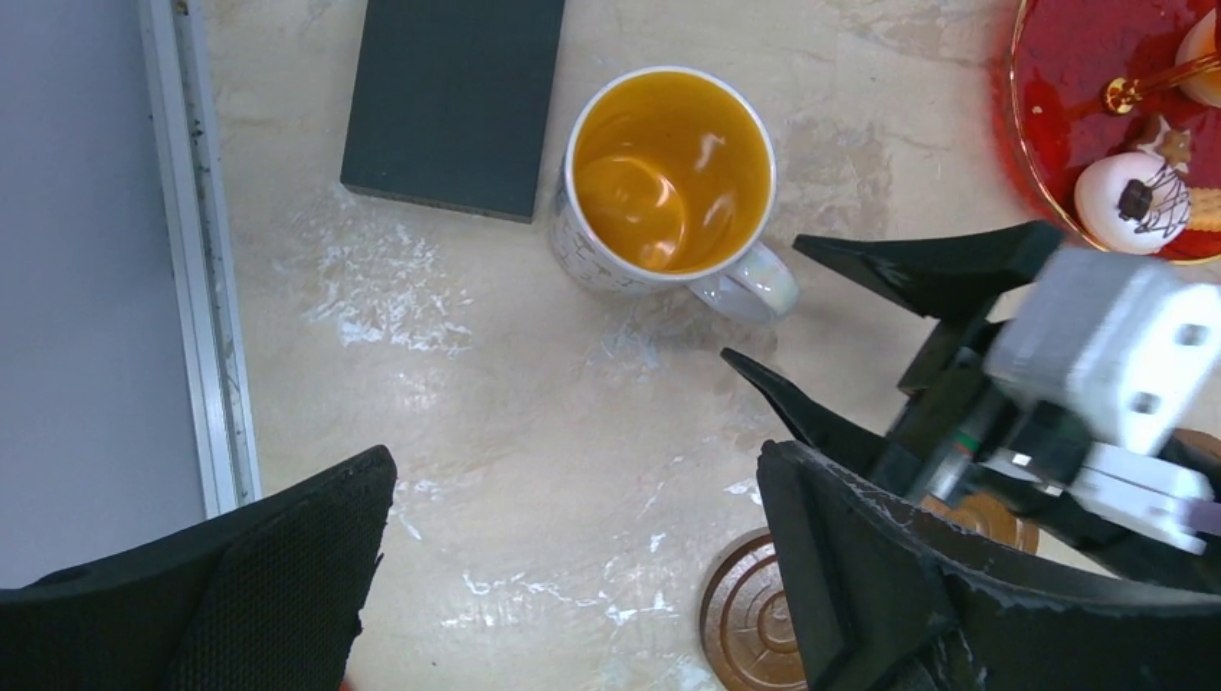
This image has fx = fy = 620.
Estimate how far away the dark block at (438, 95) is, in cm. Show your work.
Physical size ≈ 9.9 cm
Endpoints: (355, 83), (547, 112)
Size in pixels = √((547 − 355)² + (112 − 83)²) = 194 px
Depth = focal length × physical size / size in pixels = 620 × 9.9 / 194 = 31.6 cm
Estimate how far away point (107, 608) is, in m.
0.065
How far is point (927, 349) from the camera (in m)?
0.282
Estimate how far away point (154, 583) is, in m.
0.072
